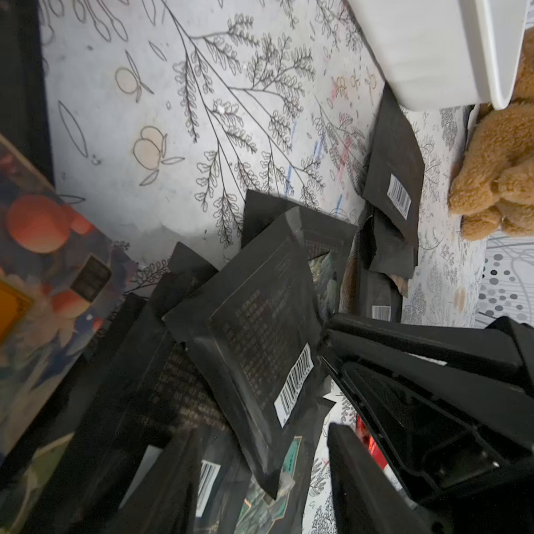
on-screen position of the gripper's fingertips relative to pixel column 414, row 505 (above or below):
above
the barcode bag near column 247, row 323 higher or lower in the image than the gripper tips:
higher
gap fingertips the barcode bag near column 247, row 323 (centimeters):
3.7
